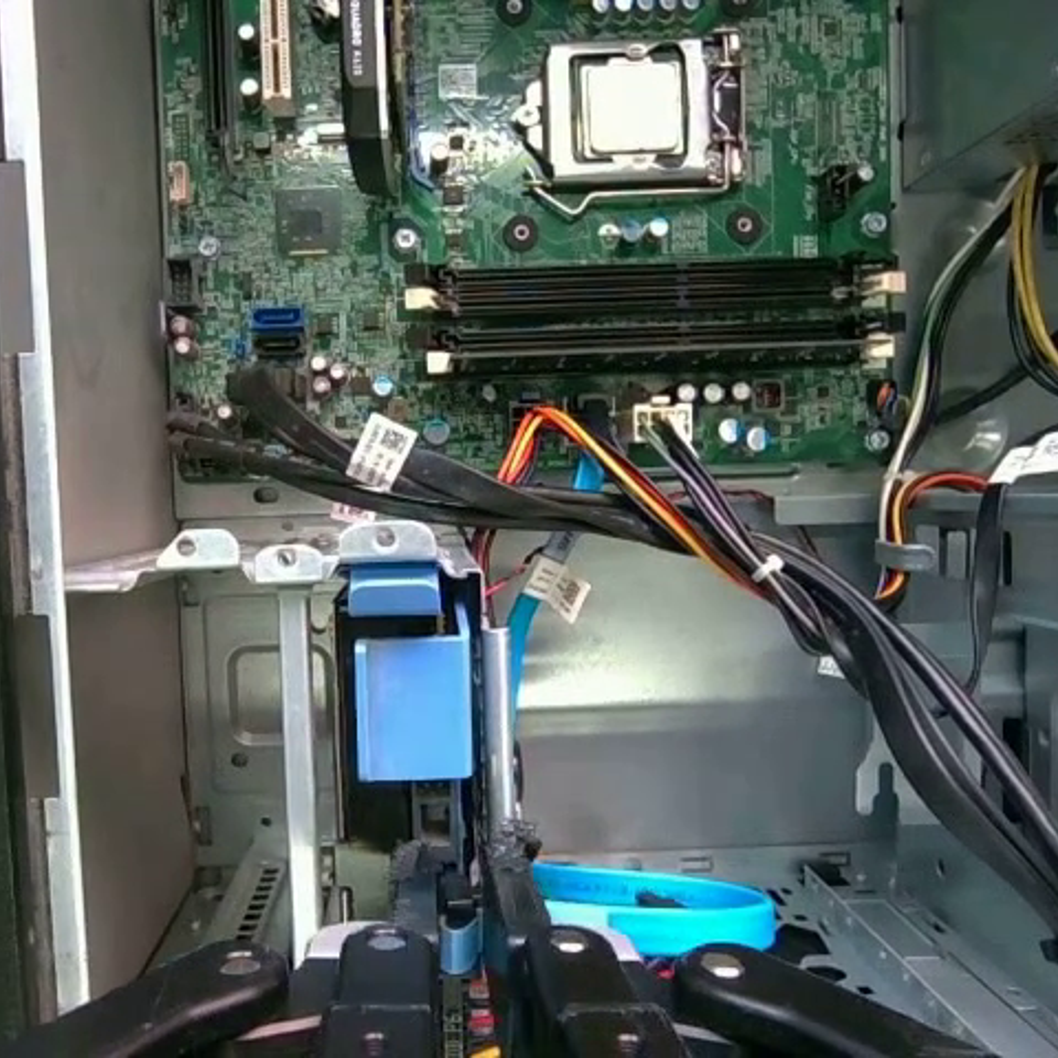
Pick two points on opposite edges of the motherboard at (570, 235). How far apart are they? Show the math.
Actual span ≈ 24.3 cm
Edge pixels: (166, 235), (889, 235)
Span in pixels = 889 − 166 = 723 px
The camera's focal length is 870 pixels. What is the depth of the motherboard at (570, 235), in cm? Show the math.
Distance from the camera = focal length × actual span ÷ span in pixels = 870 × 24.3 ÷ 723 = 29.2 cm
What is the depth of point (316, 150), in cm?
29.1
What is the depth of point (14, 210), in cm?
14.4
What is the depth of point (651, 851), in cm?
31.9
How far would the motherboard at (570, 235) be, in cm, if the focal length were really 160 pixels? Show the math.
Distance from the camera = focal length × actual span ÷ span in pixels = 160 × 24.3 ÷ 723 = 5.4 cm
